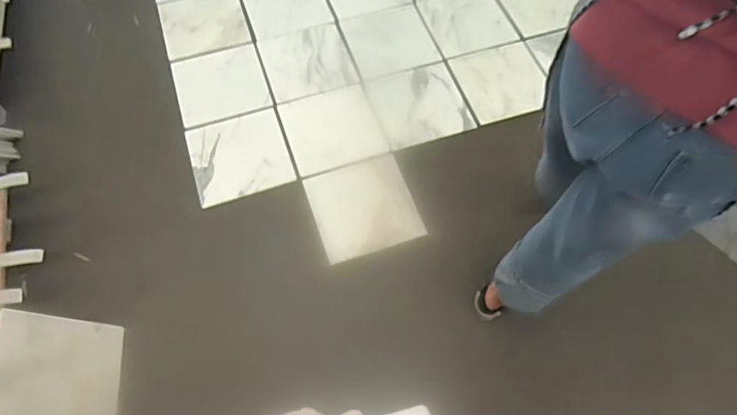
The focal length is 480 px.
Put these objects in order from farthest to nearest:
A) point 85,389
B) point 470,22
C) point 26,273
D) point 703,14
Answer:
point 470,22
point 26,273
point 85,389
point 703,14

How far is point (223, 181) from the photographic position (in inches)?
57.64

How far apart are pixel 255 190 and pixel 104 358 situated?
590 millimetres

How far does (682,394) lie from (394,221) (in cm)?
105.7

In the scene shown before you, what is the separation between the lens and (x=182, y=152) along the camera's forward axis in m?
1.488

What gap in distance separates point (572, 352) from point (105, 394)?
1444 mm

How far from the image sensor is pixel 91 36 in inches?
65.26

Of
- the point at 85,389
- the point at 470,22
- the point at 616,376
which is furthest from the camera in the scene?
the point at 470,22

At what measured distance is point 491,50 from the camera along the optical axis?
5.613 ft

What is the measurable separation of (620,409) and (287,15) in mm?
1748

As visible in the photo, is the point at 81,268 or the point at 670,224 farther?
the point at 81,268

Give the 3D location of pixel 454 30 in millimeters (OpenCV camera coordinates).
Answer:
(311, -636, 1748)

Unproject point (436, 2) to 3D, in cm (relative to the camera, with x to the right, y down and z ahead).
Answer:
(25.4, -75.8, 180.3)

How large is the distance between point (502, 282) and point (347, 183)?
0.510 m

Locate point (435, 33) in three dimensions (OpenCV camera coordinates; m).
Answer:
(0.242, -0.621, 1.741)

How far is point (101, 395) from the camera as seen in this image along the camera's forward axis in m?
1.187

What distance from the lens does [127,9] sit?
5.598 feet

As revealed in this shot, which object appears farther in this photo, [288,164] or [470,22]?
[470,22]

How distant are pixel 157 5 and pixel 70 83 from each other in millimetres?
409

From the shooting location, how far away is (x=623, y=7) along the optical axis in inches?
21.82

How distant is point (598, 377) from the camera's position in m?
1.597

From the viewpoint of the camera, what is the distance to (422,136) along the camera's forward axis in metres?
1.543

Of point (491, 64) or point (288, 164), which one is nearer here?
point (288, 164)
